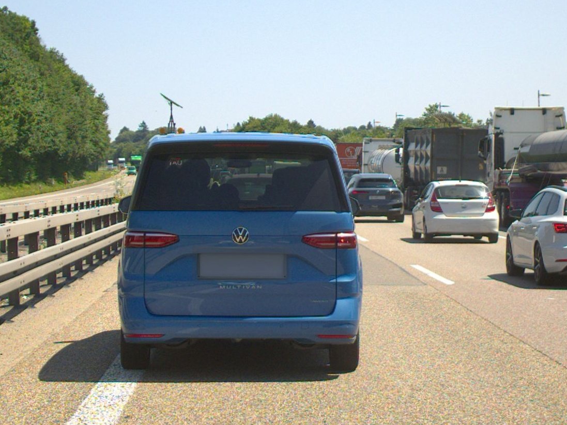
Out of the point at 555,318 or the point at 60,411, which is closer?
the point at 60,411

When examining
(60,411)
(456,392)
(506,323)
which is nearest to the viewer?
(60,411)

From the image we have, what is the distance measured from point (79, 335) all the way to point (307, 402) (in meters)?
5.39

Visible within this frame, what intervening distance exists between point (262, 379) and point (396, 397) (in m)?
1.35

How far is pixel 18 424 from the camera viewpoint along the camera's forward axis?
1104 centimetres

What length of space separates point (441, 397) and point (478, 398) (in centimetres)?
27

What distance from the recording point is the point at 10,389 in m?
12.7

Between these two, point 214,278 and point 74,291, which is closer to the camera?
point 214,278

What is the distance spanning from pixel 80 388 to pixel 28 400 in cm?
82

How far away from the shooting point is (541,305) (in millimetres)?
21134

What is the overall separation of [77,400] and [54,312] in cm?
785

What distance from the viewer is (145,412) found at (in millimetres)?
11745

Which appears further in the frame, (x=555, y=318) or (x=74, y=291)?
(x=74, y=291)

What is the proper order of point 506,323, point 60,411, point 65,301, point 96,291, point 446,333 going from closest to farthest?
point 60,411 < point 446,333 < point 506,323 < point 65,301 < point 96,291

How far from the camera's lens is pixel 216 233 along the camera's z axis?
12945mm

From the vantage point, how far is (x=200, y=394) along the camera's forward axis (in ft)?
41.3

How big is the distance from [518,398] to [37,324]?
24.3 ft

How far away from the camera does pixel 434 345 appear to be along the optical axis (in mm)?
16289

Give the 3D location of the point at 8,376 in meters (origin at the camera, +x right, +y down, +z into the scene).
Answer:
(-2.10, 1.25, 13.54)

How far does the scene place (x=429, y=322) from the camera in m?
18.8

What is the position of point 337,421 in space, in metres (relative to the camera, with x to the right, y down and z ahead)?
(0.34, 1.32, 11.25)

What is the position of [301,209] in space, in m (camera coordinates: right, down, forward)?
(0.13, -0.02, 13.02)

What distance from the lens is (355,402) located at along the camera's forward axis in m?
12.1
